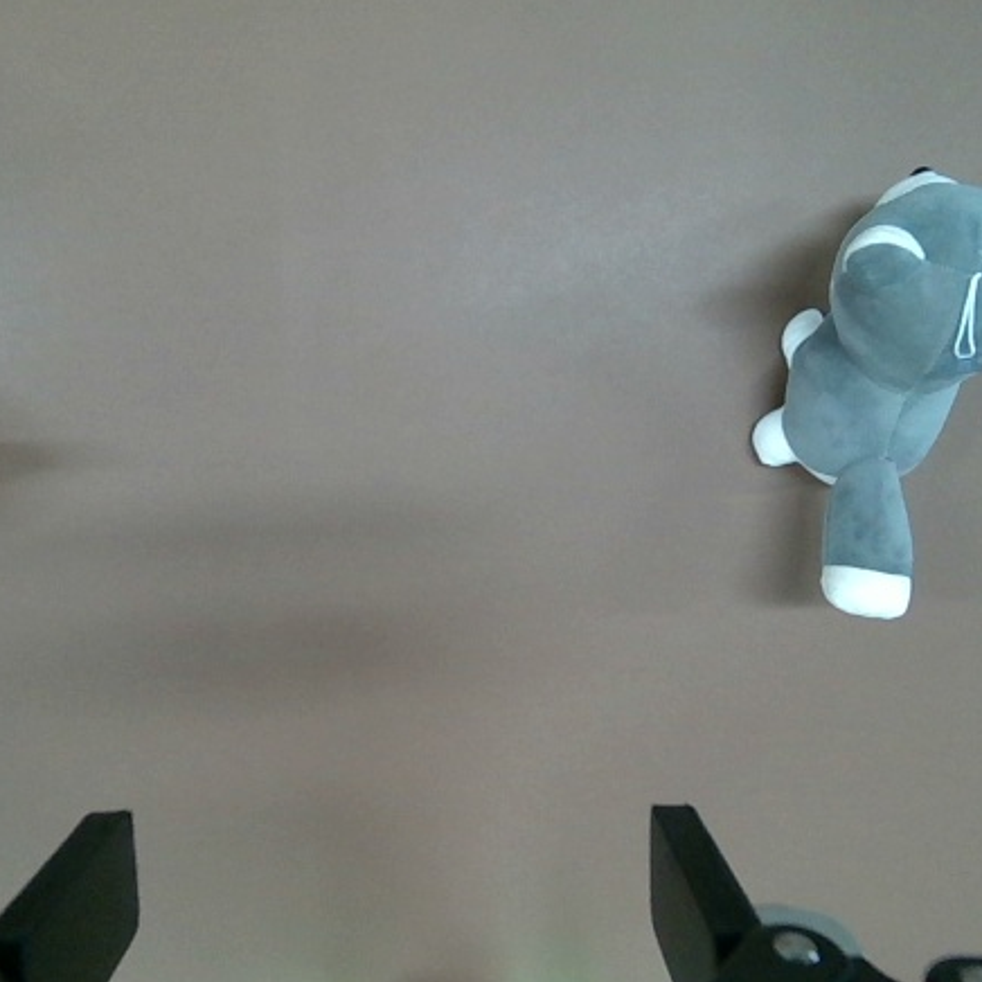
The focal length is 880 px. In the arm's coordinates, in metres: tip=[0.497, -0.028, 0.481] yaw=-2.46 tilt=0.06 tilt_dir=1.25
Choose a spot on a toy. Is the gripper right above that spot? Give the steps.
Toy: at (944, 275)
Spot straight below the gripper: (460, 488)
Gap right in the image ≈ 0.266 m
Gap up in the image ≈ 0.133 m
Image right, in the arm's axes = (cos(yaw), sin(yaw)) = (cos(-2.46), sin(-2.46)) = (-0.777, -0.630)
Image up, in the arm's axes = (-sin(yaw), cos(yaw)) = (0.630, -0.777)
Move = gap right * image right + gap up * image up = 0.266 * (-0.777, -0.630) + 0.133 * (0.630, -0.777) = (-0.123, -0.271) m
Goal = tip + move = (0.497, -0.028) + (-0.123, -0.271) = (0.374, -0.299) m
Distance to move = sqrt((-0.123)^2 + (-0.271)^2) = 0.298 m
Lined up (within 0.02 m)? 0.298 >= 0.02, so no
